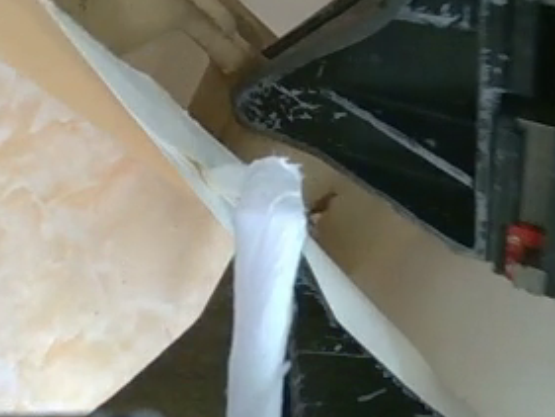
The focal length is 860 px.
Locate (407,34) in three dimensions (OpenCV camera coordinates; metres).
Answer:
(0.027, -0.036, 0.177)

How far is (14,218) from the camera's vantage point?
376 mm

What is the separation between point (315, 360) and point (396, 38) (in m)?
0.102

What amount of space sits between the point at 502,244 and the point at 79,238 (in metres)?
0.250

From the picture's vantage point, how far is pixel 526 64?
147 mm

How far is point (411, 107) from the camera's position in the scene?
0.192 meters

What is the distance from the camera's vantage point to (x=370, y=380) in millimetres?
90

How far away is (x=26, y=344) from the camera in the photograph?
14.52 inches

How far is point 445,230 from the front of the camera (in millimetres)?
198

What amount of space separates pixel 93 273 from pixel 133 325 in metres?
0.029

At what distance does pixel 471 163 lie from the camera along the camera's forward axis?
189 millimetres

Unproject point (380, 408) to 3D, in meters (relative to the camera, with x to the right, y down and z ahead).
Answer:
(0.010, 0.019, 0.082)

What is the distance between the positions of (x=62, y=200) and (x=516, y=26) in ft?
0.927

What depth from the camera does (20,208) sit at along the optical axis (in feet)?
1.240

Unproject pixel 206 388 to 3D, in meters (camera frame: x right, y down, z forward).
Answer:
(-0.007, 0.018, 0.087)

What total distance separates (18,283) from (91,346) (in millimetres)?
42

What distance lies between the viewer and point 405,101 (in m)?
0.192
